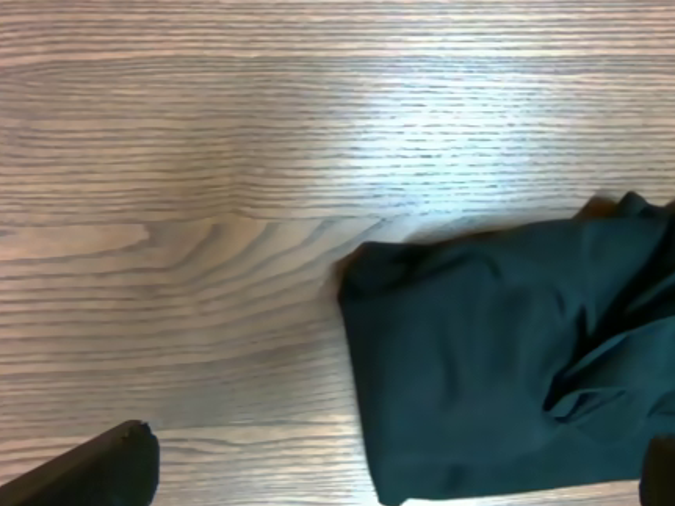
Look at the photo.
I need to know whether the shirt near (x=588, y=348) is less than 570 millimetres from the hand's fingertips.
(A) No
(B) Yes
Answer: B
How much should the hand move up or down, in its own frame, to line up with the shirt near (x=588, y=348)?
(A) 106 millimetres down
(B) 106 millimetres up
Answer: A
